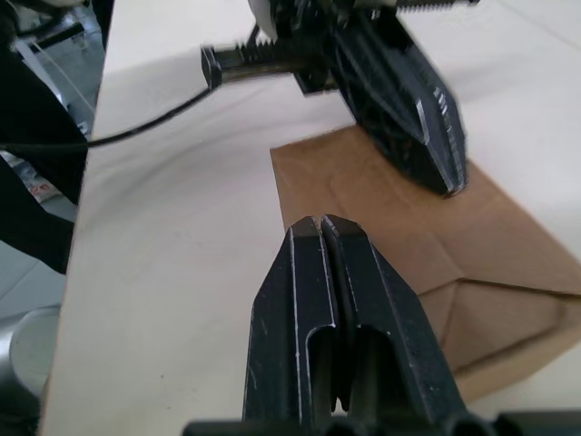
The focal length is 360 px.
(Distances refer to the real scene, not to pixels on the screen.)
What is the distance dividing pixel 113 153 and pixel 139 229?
8.4 cm

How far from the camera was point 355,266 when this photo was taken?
0.226ft

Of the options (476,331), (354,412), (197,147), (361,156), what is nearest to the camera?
(354,412)

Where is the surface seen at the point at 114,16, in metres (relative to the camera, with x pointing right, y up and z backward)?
(-0.217, 0.246, -0.435)

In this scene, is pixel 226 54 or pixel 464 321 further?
pixel 226 54

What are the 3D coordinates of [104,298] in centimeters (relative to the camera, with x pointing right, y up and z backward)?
(-10.2, -4.7, -19.5)

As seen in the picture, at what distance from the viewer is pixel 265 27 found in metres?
0.155

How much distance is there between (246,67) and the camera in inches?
5.36

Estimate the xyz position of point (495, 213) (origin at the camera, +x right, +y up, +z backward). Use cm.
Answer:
(6.4, 0.0, -10.8)

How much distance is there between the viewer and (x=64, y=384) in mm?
168

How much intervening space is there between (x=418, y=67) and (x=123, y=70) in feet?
1.056

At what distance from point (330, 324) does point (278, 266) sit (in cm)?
1.7

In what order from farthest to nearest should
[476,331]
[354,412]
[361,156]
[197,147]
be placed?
[197,147] → [361,156] → [476,331] → [354,412]

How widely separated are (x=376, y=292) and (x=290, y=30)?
123mm

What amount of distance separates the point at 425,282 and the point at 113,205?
211mm

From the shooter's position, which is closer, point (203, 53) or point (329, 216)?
point (329, 216)

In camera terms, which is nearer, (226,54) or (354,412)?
(354,412)

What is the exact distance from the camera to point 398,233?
109 millimetres

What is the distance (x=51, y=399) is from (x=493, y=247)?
19.8 cm

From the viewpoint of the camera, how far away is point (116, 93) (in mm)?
318

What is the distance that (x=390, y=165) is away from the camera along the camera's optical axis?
12.6 cm

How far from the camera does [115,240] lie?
0.220m

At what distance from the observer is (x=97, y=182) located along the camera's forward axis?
252 millimetres
